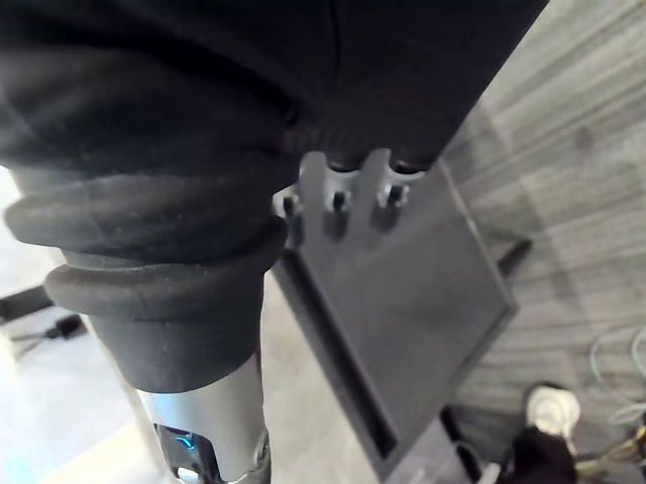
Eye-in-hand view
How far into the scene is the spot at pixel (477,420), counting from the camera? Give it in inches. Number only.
37.4

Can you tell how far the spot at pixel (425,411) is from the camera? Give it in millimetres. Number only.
356

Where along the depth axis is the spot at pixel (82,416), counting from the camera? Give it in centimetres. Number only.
55.1

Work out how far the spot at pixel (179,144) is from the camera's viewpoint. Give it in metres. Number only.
0.044

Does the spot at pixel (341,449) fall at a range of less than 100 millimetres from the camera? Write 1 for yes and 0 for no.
0

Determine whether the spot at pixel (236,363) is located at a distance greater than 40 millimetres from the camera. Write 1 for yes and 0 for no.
1

